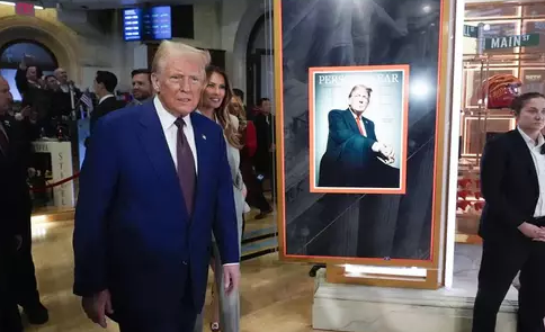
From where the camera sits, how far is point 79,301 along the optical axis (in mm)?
3576

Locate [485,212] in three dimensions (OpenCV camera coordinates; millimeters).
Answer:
(1220, 264, 2476)

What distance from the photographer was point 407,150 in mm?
2653

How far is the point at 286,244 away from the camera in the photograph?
2.86 meters

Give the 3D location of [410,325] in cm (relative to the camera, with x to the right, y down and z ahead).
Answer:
(90, 104, 283)

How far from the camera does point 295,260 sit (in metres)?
2.89

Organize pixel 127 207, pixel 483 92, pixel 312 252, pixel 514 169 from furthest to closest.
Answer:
1. pixel 483 92
2. pixel 312 252
3. pixel 514 169
4. pixel 127 207

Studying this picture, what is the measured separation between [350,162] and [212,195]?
1258 mm

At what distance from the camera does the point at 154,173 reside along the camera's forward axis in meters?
1.51

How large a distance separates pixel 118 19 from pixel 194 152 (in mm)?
10717

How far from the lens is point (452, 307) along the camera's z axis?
109 inches

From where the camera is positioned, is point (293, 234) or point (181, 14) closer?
point (293, 234)

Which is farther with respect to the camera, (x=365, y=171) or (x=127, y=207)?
(x=365, y=171)

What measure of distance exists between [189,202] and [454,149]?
5.77ft

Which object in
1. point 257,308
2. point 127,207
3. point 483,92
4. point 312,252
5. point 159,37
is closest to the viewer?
point 127,207

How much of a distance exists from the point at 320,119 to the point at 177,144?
4.19 feet

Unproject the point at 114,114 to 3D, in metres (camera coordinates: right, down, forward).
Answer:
(-0.54, -0.18, 1.54)

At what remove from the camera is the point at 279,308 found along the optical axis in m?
3.34

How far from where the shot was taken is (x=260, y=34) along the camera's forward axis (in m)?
9.54

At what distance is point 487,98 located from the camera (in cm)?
399

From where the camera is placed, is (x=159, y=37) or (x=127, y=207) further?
(x=159, y=37)

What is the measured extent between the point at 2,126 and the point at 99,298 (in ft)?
7.37

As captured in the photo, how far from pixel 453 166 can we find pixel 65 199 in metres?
5.59
